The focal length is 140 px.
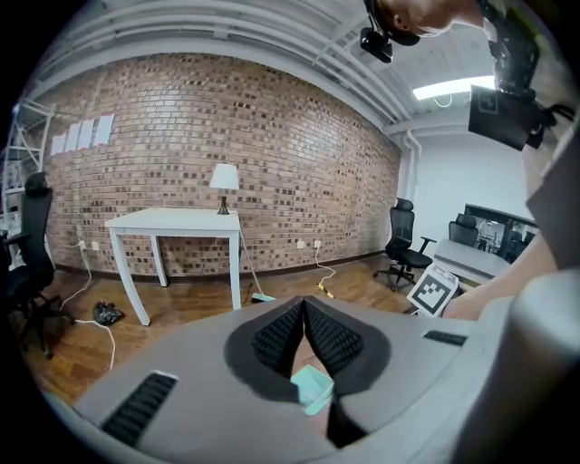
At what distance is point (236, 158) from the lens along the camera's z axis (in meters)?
1.073

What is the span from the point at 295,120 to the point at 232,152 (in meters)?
0.737

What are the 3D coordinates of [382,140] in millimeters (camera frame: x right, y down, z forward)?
(1452, -1542, 1911)

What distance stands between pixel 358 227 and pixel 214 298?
208.1cm

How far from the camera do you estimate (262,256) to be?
4.679 feet

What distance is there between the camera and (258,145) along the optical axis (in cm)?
112.8

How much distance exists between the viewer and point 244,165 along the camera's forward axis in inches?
44.28

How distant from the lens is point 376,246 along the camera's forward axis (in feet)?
8.156

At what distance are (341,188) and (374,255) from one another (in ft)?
5.465

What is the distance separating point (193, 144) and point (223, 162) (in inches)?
12.14

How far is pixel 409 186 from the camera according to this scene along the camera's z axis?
81.03 inches

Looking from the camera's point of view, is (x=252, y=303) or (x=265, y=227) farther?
(x=265, y=227)

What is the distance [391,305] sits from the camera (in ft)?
3.750

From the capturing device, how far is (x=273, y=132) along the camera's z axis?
3.778ft

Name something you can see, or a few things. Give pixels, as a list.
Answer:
- dustpan [314, 389]

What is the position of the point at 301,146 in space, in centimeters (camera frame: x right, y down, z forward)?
(2.2, -87.1, 131.9)

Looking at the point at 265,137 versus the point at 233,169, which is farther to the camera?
the point at 265,137

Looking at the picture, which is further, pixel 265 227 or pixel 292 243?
pixel 292 243
